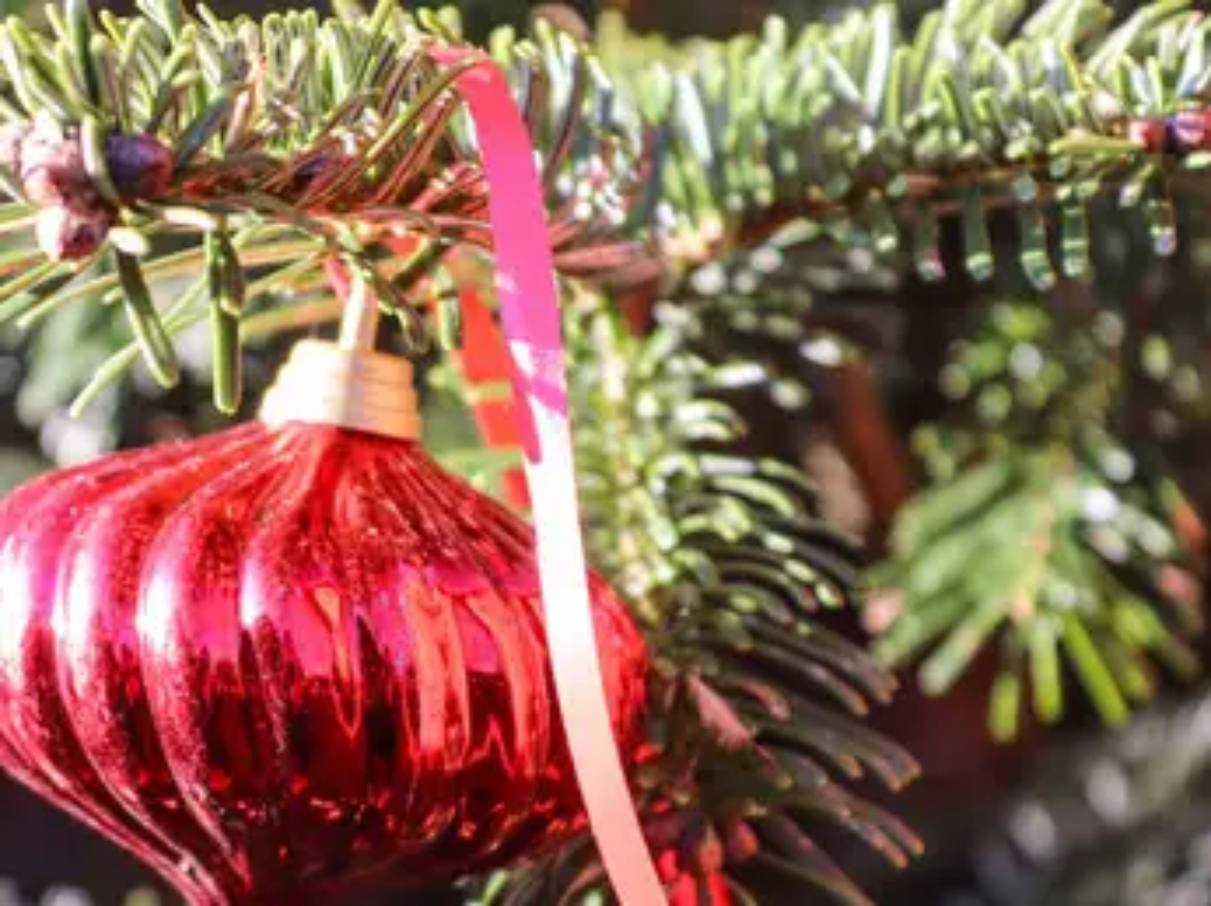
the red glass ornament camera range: 32 cm.
